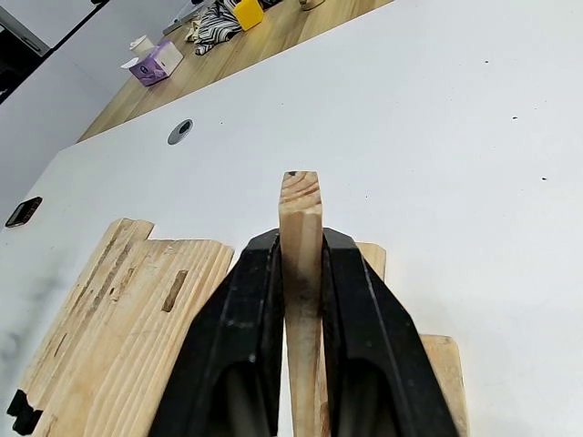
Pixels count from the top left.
In the comparison between the spot at pixel (94, 311) and the spot at pixel (304, 349), the closer to the camera is the spot at pixel (304, 349).
Measured in 3D, the distance from the spot at pixel (182, 262) to the spot at pixel (158, 75) is 31 in.
From the camera's viewpoint, the closer of the spot at pixel (116, 375) and the spot at pixel (158, 75) is the spot at pixel (116, 375).
Seen from the camera, the spot at pixel (352, 248) lies at a depth of 3 in.
The distance between the lens and the spot at pixel (182, 262) is 11 in.
From the viewpoint of this photo, the spot at pixel (294, 143) is 13 in away.
